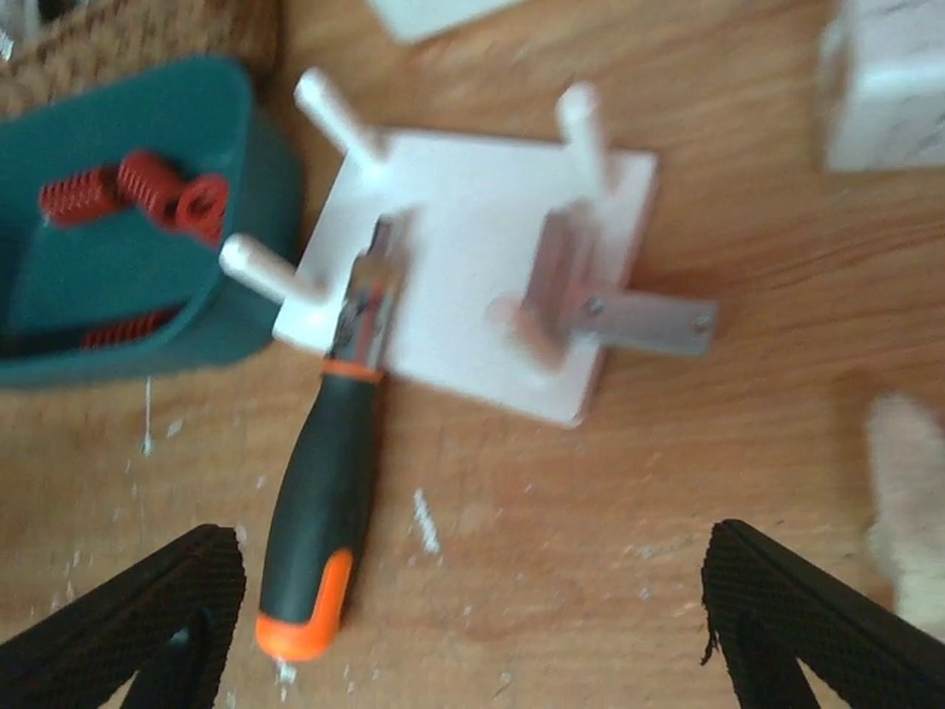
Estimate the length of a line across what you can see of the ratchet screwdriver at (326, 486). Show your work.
Physical size: about 18.9 cm
Opposite edges: (291, 661), (380, 219)
Apparent size = sqrt((380 - 291)^2 + (661 - 219)^2) = 451 px
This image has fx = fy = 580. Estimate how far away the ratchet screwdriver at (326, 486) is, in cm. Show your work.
Depth = focal length * physical size / apparent size = 580 * 18.9 / 451 = 24.3 cm
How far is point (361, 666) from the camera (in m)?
0.238
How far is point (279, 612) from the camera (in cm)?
22.1
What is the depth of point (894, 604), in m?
0.185
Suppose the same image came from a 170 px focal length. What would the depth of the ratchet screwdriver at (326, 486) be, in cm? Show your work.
Depth = focal length * physical size / apparent size = 170 * 18.9 / 451 = 7.1 cm
